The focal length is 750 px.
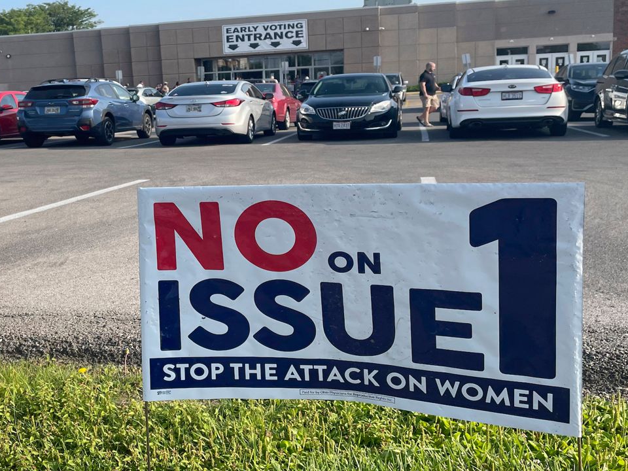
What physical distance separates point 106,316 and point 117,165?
839 centimetres

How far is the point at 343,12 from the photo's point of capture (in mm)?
53735

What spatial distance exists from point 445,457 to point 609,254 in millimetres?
3168

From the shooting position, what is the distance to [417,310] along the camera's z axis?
7.25 feet

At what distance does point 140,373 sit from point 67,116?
1451cm

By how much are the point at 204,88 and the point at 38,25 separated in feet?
224

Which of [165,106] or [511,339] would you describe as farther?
[165,106]

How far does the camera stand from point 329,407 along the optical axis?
9.74 feet

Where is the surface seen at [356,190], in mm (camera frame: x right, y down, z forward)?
(126, -136, 2237)

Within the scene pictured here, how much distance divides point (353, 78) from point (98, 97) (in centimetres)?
588

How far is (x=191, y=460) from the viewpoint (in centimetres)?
260

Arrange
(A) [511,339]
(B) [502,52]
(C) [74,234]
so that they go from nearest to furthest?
(A) [511,339]
(C) [74,234]
(B) [502,52]

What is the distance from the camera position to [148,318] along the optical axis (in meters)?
2.38

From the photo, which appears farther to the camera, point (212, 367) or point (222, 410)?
point (222, 410)

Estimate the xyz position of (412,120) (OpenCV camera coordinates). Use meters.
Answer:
(3.07, -3.58, 23.37)

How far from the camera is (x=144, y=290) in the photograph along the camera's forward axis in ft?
7.81

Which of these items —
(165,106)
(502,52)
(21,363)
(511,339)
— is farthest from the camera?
(502,52)

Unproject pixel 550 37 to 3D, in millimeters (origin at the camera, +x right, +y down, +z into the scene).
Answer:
(16728, -14000, 53025)

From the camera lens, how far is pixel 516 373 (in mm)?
2139

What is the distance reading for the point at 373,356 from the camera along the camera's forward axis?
2.27 meters

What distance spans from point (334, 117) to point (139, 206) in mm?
12924

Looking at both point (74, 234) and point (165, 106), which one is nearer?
point (74, 234)

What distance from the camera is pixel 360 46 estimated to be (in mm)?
53962
